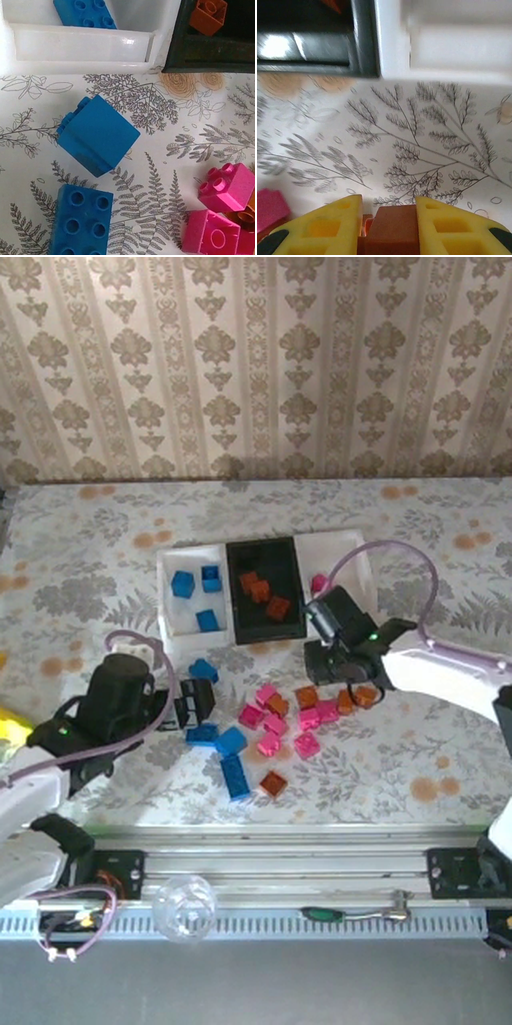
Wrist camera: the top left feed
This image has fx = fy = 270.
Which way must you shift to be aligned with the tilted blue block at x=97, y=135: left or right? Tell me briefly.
That's left.
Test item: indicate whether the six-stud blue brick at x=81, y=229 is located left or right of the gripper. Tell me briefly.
Hmm, left.
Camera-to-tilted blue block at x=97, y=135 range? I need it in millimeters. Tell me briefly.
166 millimeters, roughly.
